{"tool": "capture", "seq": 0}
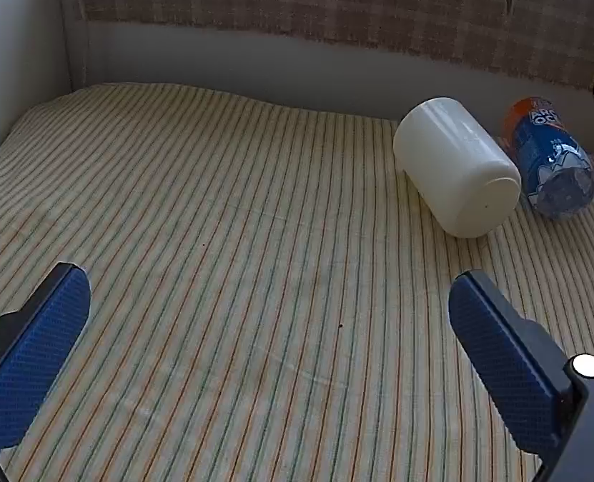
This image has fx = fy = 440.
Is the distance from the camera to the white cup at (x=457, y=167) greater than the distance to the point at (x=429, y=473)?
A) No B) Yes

B) Yes

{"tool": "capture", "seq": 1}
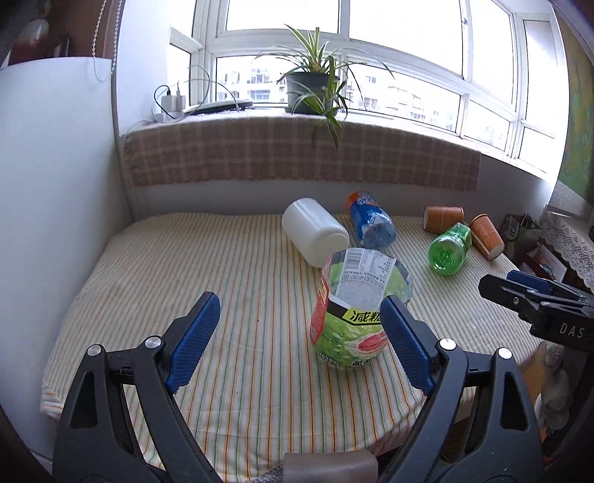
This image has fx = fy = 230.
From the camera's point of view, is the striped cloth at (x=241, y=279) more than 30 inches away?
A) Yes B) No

B) No

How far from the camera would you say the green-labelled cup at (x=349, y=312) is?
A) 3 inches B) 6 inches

B) 6 inches

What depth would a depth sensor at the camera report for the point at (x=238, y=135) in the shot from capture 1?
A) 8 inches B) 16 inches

B) 16 inches

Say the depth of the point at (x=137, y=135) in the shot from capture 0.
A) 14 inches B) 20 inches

A) 14 inches

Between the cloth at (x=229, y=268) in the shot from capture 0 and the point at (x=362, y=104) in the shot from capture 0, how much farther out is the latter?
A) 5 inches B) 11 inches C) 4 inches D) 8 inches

D) 8 inches

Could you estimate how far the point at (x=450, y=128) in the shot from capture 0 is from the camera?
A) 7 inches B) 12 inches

B) 12 inches

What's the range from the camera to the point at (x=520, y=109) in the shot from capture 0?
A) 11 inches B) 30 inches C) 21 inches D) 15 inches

D) 15 inches

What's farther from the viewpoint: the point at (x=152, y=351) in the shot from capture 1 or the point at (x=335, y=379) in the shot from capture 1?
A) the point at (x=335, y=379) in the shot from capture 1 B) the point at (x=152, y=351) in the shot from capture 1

A) the point at (x=335, y=379) in the shot from capture 1

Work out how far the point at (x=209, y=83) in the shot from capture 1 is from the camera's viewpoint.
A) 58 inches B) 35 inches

B) 35 inches

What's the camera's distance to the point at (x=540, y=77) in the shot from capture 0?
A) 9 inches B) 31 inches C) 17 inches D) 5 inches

C) 17 inches

